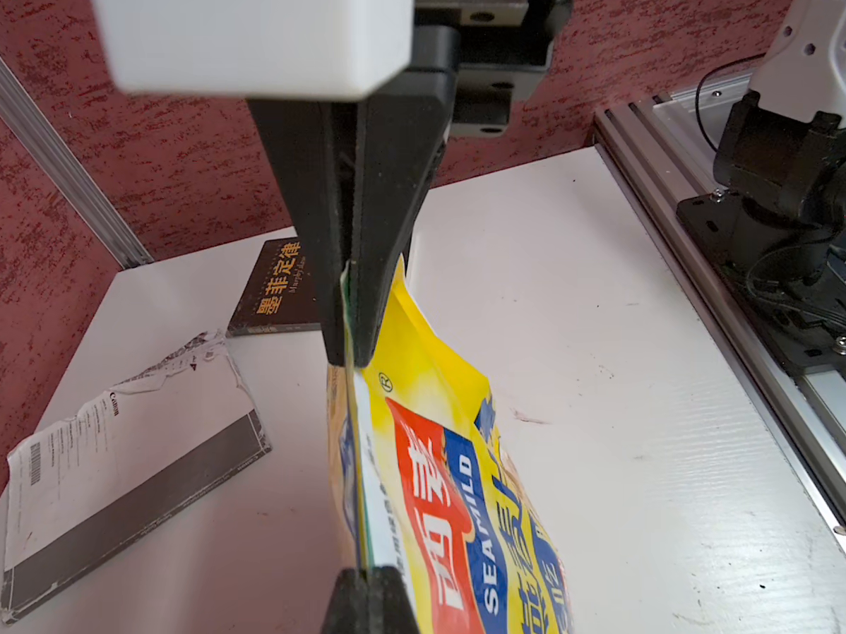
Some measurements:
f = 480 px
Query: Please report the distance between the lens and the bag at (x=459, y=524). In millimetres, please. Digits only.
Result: 162
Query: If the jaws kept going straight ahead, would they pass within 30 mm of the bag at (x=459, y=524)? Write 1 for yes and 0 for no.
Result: 0
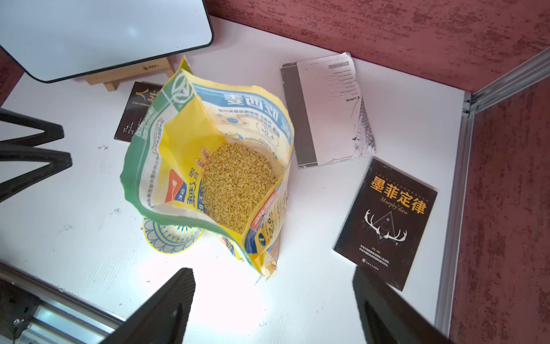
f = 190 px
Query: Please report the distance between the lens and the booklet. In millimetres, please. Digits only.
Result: 462
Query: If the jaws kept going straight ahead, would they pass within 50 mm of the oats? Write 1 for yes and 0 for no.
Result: 0
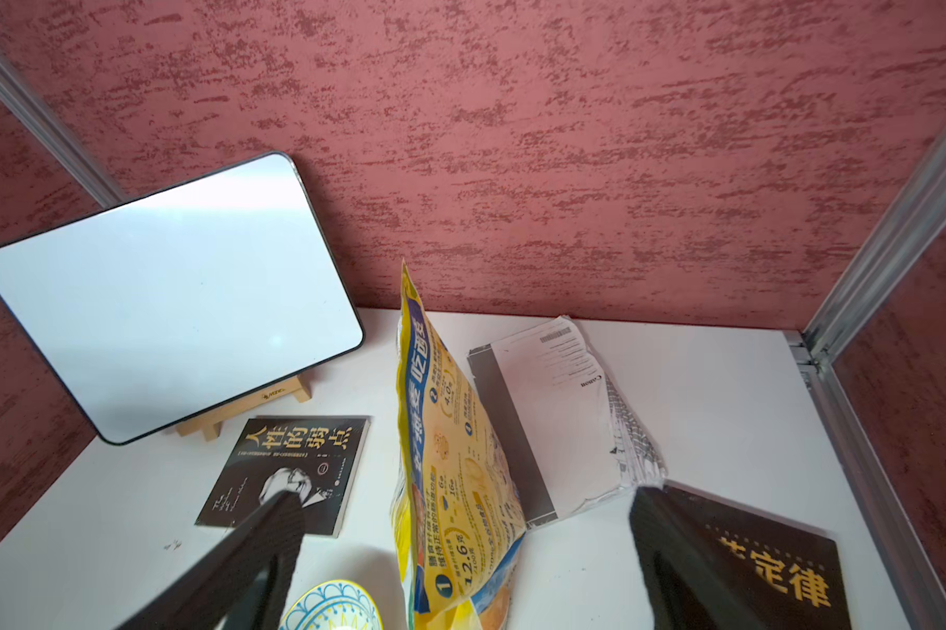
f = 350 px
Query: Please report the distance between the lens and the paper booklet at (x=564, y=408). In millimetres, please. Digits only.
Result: 487
